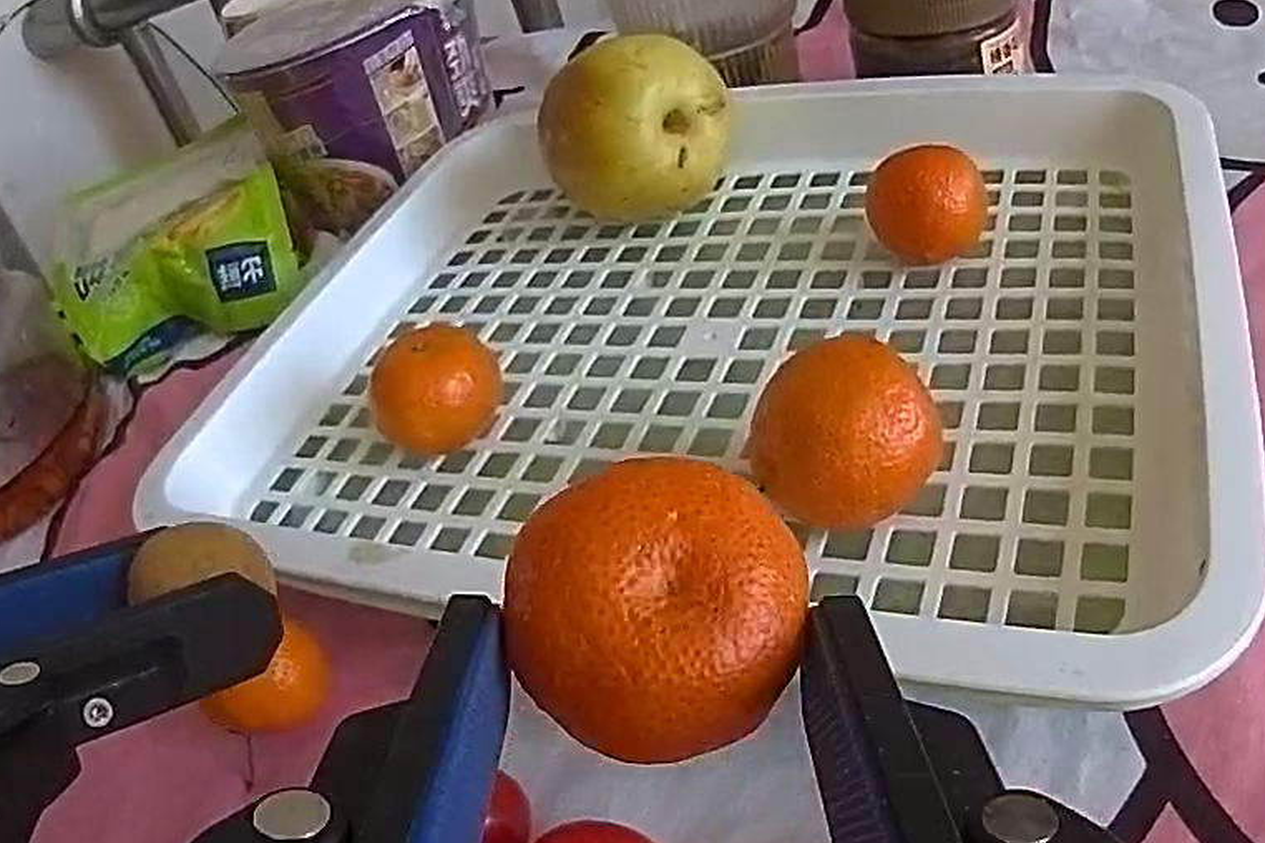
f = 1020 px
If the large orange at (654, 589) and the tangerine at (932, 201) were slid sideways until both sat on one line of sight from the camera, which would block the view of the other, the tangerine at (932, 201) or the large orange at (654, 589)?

the large orange

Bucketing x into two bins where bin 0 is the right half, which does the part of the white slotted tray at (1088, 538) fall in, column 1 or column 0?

column 0

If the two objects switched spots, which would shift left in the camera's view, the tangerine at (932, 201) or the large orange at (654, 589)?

the tangerine

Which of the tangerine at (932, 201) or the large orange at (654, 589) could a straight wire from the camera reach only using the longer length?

the tangerine

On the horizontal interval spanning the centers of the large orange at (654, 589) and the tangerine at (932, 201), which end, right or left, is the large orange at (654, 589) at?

left

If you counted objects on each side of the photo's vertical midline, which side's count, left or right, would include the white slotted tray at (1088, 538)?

right

